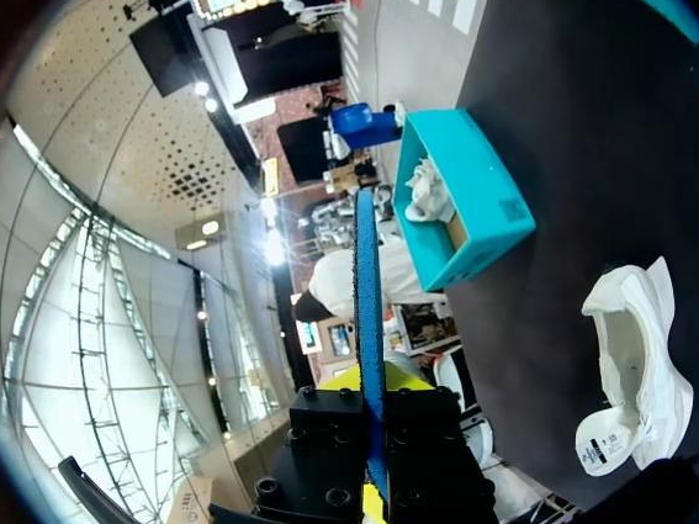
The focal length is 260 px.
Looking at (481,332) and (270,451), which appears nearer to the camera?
(481,332)

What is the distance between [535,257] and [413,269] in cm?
106.3

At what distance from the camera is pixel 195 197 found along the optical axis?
19.544 feet

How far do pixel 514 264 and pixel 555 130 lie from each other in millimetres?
286

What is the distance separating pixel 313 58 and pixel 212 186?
4.273 meters

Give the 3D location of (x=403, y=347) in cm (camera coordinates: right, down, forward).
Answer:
(55.5, 88.9, 256.7)

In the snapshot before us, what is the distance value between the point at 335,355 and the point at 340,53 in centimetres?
820.5

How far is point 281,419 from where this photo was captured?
6.265 m

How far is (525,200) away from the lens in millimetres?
365

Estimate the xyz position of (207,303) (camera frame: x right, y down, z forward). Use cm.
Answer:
(-357.3, 101.4, 576.3)

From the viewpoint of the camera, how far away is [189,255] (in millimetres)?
5767

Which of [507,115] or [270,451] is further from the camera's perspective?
[270,451]

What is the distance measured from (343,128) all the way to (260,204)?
4.503 meters

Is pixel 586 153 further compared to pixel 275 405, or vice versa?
pixel 275 405

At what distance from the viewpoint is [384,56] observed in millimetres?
2631

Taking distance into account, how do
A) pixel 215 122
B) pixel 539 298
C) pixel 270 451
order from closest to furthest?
1. pixel 539 298
2. pixel 270 451
3. pixel 215 122

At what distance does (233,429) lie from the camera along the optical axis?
4755mm

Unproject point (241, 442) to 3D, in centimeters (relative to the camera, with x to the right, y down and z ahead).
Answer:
(-272.4, 422.4, 471.4)

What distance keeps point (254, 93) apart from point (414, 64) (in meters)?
5.889

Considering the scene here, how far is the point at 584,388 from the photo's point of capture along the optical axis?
258 mm

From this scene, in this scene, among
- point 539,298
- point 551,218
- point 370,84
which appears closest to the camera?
point 551,218

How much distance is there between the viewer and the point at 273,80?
18.478 ft

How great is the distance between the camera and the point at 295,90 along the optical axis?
20.165 ft
